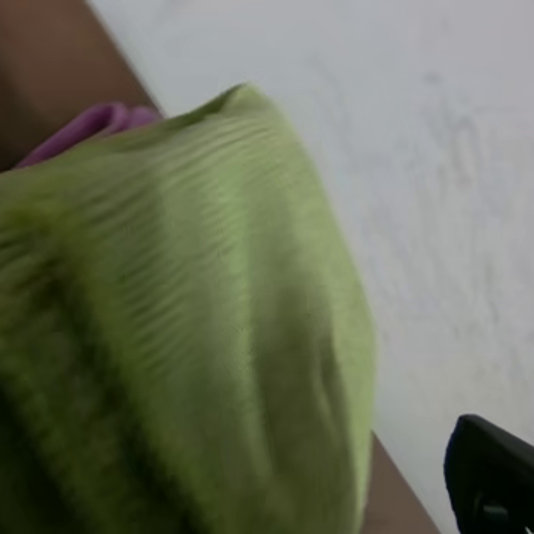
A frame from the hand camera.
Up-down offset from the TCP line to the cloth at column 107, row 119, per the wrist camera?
3.4cm up in the tool frame.
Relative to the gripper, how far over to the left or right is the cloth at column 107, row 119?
5.5cm to the left to line up with the cloth at column 107, row 119.
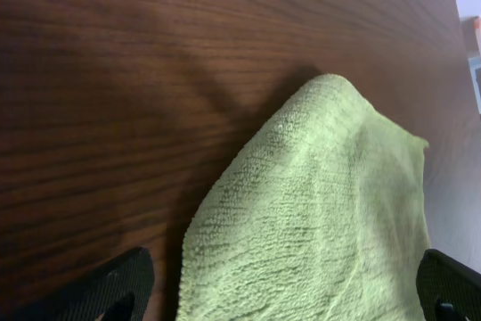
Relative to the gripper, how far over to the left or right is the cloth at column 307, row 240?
1.6cm to the right to line up with the cloth at column 307, row 240.
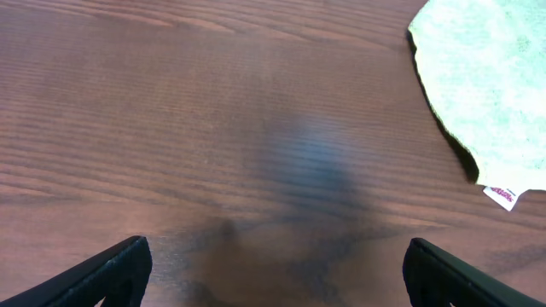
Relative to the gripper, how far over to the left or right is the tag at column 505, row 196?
17.7cm to the right to line up with the tag at column 505, row 196.
